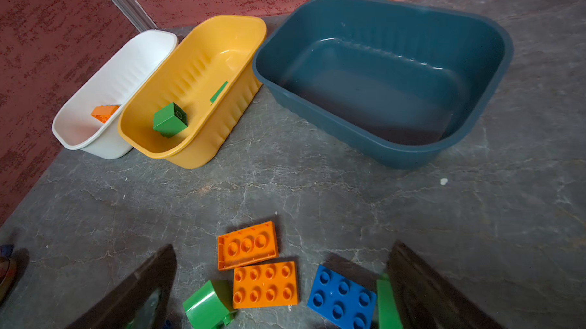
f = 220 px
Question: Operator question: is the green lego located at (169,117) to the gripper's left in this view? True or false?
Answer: True.

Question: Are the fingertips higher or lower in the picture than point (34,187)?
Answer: Lower.

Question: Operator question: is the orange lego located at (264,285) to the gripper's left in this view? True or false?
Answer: True.

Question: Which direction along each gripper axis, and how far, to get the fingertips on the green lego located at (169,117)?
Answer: Left by 16 cm, then down by 4 cm, then forward by 25 cm.

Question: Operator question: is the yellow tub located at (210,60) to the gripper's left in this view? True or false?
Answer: True.

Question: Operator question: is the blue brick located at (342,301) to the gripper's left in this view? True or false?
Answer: False.

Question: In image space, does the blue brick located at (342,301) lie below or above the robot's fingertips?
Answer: Below.

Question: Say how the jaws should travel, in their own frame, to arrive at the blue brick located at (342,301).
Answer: Right by 5 cm, then down by 11 cm, then forward by 4 cm.

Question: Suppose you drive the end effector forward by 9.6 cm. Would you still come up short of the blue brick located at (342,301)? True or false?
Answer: False.

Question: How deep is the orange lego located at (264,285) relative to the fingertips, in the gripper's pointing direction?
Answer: 6 cm.

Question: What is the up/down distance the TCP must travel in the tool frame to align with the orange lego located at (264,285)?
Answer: Down by 13 cm.

